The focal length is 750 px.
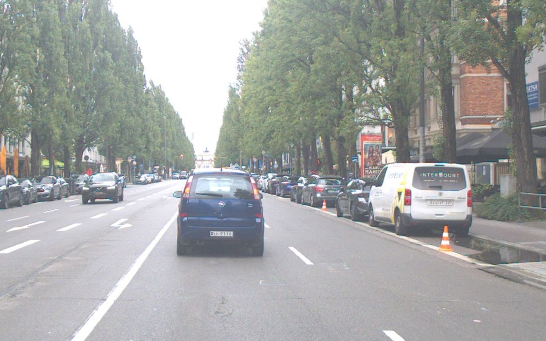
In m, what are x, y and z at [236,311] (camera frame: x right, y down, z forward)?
(-0.40, 1.49, 8.35)

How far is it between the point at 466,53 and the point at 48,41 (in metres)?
54.6

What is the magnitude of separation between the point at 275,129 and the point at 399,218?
178 feet

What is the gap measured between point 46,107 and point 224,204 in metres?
58.6

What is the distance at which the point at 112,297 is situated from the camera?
29.9 ft

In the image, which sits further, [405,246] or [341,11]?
[341,11]

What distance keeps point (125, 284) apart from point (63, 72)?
6290 cm

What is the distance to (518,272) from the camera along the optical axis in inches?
481

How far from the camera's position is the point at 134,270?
11786 millimetres

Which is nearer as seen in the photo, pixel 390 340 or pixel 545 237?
pixel 390 340

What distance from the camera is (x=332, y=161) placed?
65.7 m

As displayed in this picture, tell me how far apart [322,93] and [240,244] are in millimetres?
41066

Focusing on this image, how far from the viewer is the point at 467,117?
5180 cm

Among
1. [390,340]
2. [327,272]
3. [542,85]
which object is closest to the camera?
[390,340]

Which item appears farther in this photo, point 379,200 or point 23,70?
point 23,70

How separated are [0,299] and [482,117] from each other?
1837 inches

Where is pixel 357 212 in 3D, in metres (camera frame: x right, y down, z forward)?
(2.86, 1.38, 25.89)

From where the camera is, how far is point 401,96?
4000cm

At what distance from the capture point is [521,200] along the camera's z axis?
83.0ft

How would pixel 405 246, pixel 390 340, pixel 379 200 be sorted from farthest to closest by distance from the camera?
1. pixel 379 200
2. pixel 405 246
3. pixel 390 340

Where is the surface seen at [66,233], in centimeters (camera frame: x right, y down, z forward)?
(-535, 156, 1921)

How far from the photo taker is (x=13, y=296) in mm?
9240

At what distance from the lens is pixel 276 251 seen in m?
15.1
